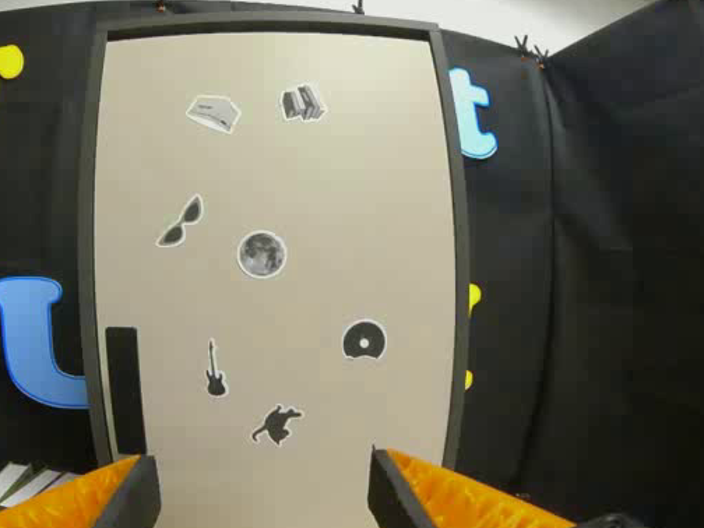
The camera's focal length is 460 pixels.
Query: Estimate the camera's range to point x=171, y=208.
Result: Looks like 382 mm.
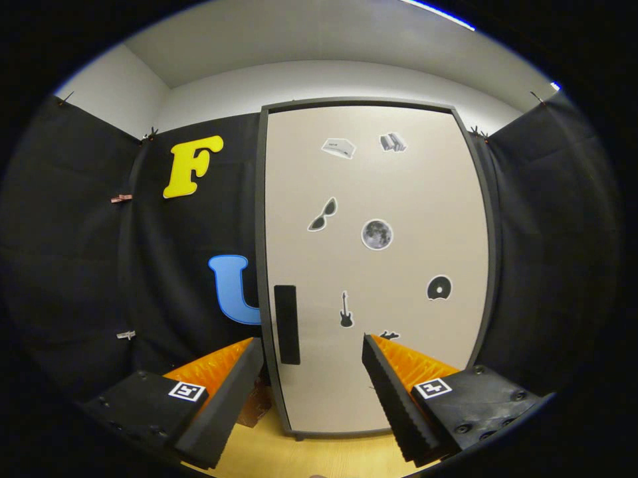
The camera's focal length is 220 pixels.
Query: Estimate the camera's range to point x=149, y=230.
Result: Looks like 718 mm.
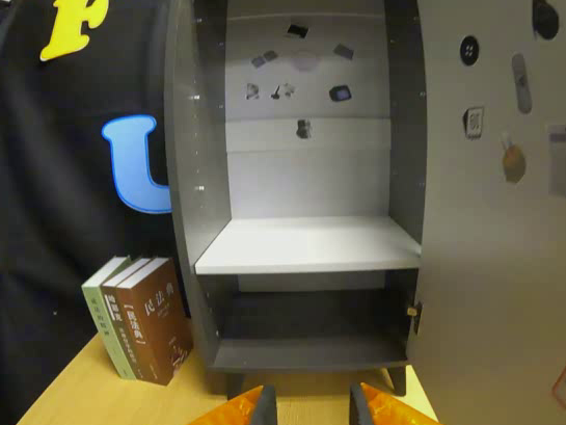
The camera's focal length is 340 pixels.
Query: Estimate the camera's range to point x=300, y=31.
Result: Looks like 646 mm.
